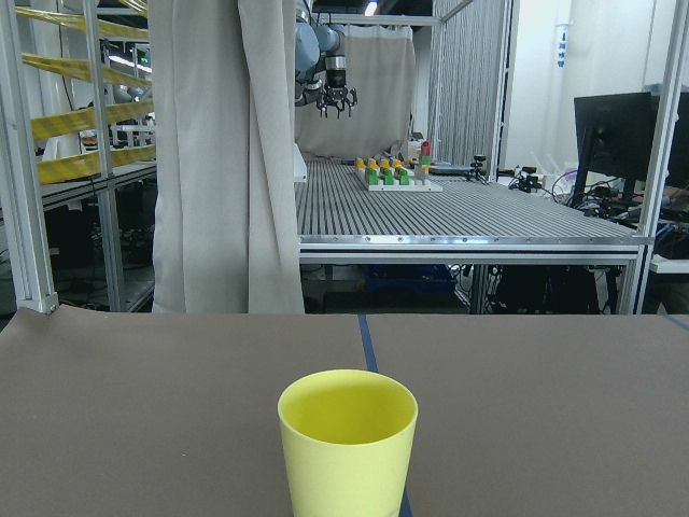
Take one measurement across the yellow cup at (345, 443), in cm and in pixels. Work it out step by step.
True size ≈ 6.8 cm
Opposite edges: (282, 443), (411, 443)
Apparent size = 411 - 282 = 129 px
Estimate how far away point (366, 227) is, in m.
1.313
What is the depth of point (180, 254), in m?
1.142
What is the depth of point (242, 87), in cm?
109.9
